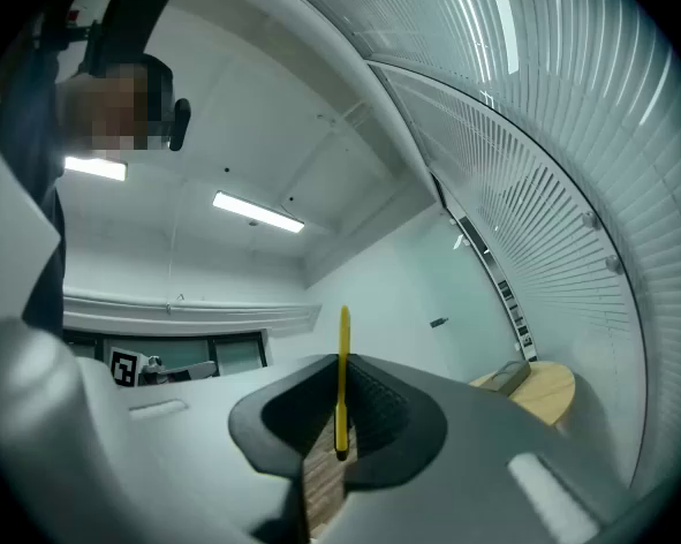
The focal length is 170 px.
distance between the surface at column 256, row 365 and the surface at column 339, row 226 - 304 centimeters
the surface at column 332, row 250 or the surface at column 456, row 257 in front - the surface at column 456, row 257
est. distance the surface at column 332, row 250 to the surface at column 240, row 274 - 177 centimeters
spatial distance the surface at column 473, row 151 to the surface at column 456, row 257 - 166 centimeters
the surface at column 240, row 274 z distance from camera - 281 centimeters
